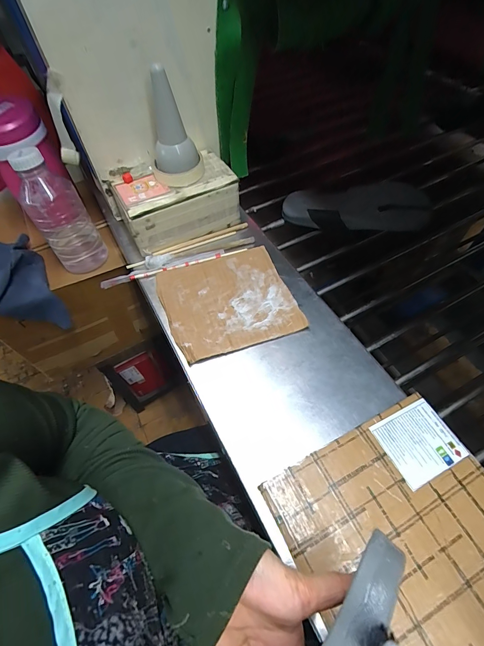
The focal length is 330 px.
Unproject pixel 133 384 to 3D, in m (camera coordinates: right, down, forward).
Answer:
(-0.366, 0.207, 1.108)

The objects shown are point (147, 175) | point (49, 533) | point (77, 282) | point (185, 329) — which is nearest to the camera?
point (49, 533)

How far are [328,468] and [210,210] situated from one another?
1.418 ft

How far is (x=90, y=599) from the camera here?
0.545ft

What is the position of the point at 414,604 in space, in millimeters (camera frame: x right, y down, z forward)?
(161, 262, 305)

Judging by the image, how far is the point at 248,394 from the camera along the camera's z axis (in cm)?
43.0

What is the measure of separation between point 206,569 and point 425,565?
0.248 m

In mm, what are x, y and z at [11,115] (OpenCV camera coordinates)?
(-381, -342, 541)

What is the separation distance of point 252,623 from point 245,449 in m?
0.185

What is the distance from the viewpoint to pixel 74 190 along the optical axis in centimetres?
60.3

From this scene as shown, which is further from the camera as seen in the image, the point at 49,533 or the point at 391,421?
the point at 391,421

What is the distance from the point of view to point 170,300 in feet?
1.668

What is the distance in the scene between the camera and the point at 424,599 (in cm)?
30.7

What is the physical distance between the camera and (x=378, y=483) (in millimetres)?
363

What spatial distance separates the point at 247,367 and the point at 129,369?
697 mm

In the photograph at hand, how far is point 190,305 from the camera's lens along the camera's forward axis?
50.1 centimetres

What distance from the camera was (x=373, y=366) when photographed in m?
0.450

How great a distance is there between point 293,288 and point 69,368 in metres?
0.633

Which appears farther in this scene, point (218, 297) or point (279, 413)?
point (218, 297)

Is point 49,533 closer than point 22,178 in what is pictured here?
Yes

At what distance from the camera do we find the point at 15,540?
15.8 centimetres

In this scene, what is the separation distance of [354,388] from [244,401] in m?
0.145

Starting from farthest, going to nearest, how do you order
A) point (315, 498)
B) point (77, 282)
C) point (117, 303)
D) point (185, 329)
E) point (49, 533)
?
point (117, 303) → point (77, 282) → point (185, 329) → point (315, 498) → point (49, 533)
